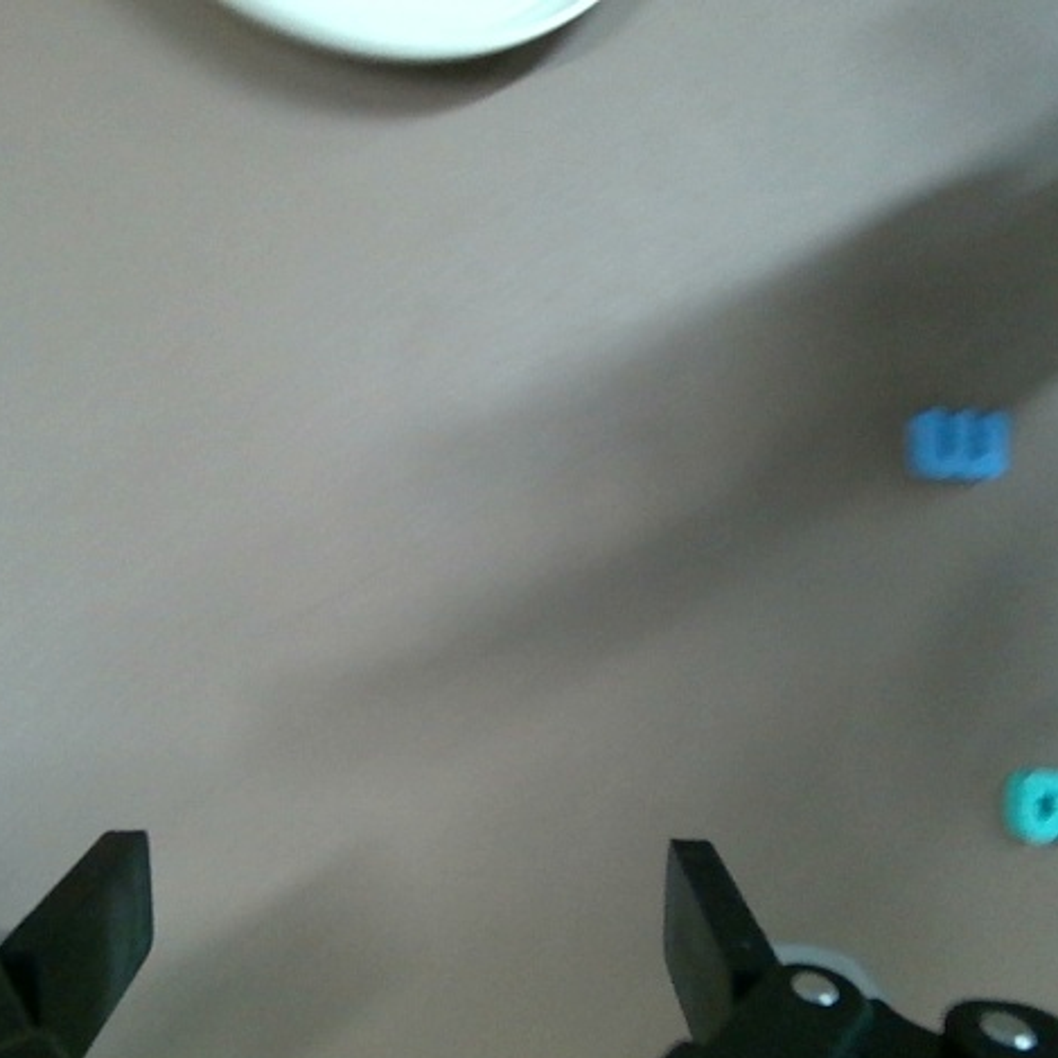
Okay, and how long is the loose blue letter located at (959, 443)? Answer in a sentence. Lengthwise, the loose blue letter located at (959, 443) comes in at around 4 cm.
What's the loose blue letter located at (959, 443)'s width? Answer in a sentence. A gripper closing on the loose blue letter located at (959, 443) needs an opening of about 3 cm.
